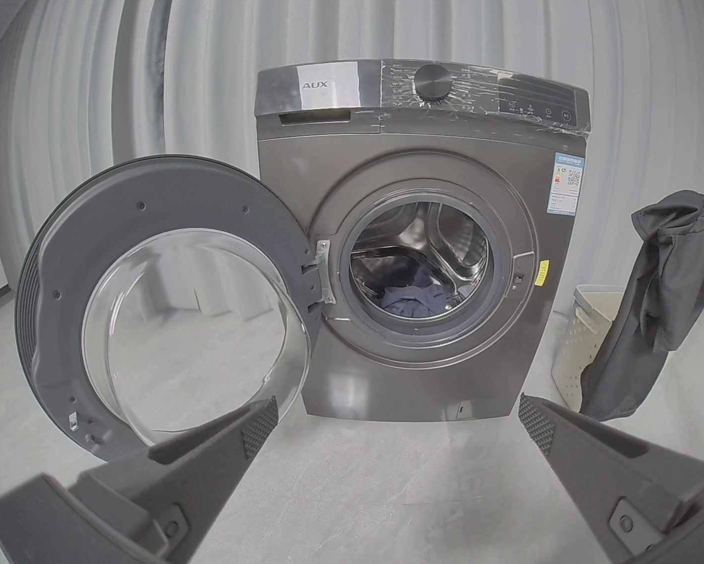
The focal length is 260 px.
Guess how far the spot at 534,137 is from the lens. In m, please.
That's 0.323 m.
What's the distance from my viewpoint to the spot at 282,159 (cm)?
Approximately 41.8 cm.
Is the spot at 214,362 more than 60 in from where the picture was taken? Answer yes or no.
No.
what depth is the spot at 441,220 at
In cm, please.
Approximately 70.7 cm.
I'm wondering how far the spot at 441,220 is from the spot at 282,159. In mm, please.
Roughly 478 mm in a straight line.
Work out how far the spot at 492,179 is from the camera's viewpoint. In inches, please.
Looks like 14.8 in.
